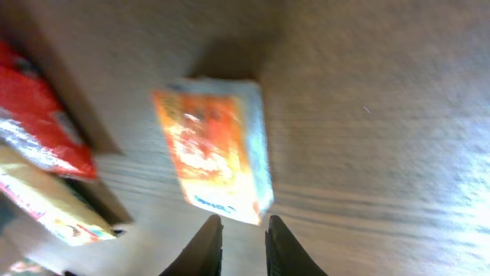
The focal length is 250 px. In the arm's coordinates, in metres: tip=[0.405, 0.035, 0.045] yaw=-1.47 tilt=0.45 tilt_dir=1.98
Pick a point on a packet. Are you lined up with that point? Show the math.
Packet: at (208, 108)
Spot straight below the gripper: (284, 153)
Gap right in the image ≈ -0.029 m
Gap up in the image ≈ 0.033 m
Image right, in the arm's axes = (cos(yaw), sin(yaw)) = (cos(-1.47), sin(-1.47)) = (0.101, -0.995)
Image up, in the arm's axes = (-sin(yaw), cos(yaw)) = (0.995, 0.101)
Move = gap right × image right + gap up × image up = -0.029 × (0.101, -0.995) + 0.033 × (0.995, 0.101) = (0.030, 0.032) m
New position = tip + move = (0.405, 0.035) + (0.030, 0.032) = (0.435, 0.067) m
Length of the move = √(0.030² + 0.032²) = 0.044 m
Lined up (within 0.02 m)? 0.044 ≥ 0.02, so no
